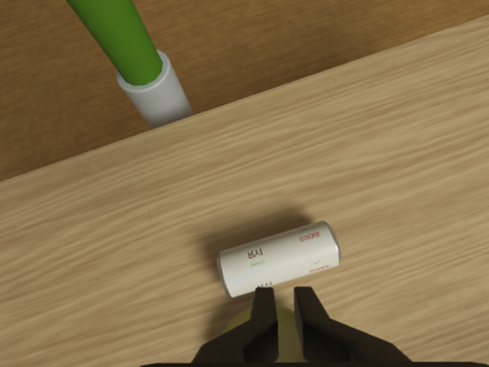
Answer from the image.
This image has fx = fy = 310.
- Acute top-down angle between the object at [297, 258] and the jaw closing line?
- 15°
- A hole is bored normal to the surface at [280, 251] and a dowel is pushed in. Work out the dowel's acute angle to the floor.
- 85°
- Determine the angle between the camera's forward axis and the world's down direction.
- 23°
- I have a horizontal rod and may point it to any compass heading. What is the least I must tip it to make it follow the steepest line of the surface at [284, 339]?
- 2°
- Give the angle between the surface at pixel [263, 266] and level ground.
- 16°
